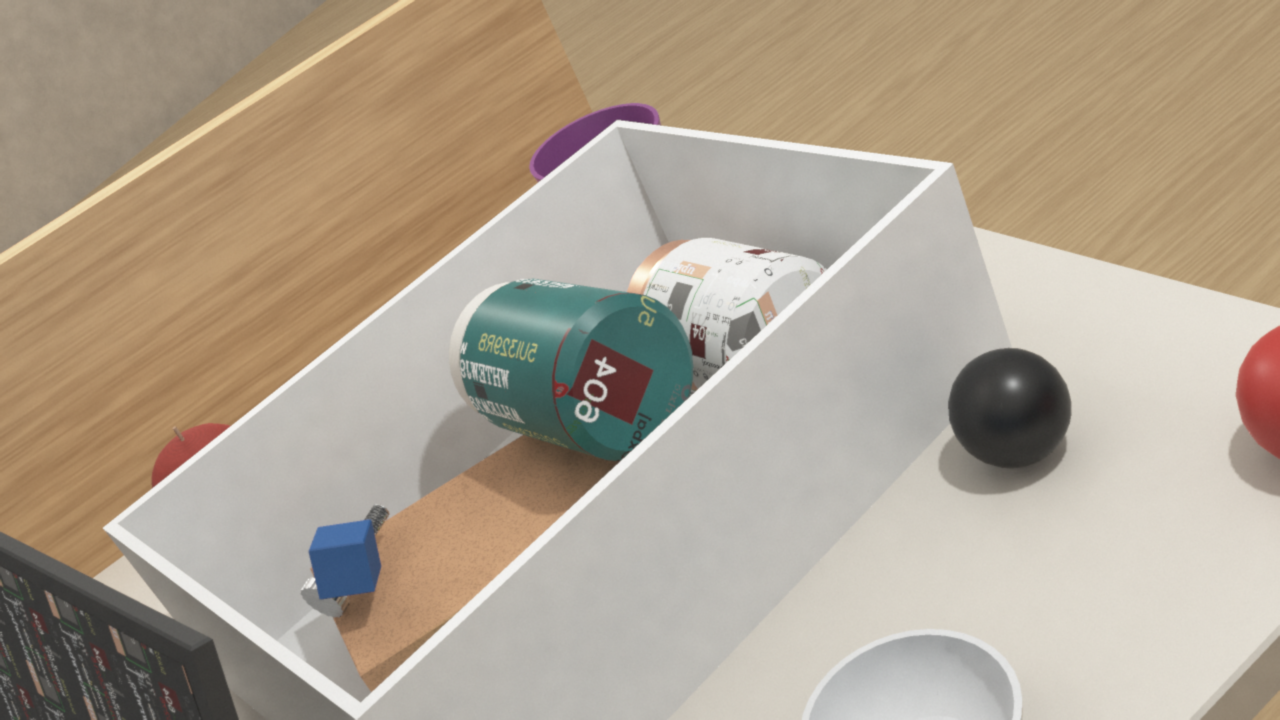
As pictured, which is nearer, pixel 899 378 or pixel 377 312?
pixel 899 378

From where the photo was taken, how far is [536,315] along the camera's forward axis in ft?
2.453

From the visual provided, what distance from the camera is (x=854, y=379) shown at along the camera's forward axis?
2.372 feet

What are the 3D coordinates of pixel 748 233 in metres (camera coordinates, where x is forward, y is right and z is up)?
(0.896, 0.063, 0.074)

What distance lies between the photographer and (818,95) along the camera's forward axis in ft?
9.072

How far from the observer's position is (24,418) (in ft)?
3.517

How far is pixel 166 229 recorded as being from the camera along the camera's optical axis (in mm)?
1093

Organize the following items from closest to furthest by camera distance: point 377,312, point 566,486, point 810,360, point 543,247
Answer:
point 810,360
point 566,486
point 377,312
point 543,247

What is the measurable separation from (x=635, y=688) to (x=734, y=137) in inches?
12.87

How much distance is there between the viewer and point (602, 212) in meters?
0.931

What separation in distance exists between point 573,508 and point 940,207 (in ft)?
0.794

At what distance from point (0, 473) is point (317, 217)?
0.289 metres

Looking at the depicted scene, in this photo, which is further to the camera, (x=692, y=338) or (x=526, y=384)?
(x=692, y=338)

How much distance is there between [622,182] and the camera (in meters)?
0.937

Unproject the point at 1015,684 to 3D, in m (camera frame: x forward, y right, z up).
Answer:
(0.586, 0.144, -0.124)

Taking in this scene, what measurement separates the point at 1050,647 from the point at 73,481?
2.440 feet

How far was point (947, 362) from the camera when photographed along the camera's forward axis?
765 millimetres
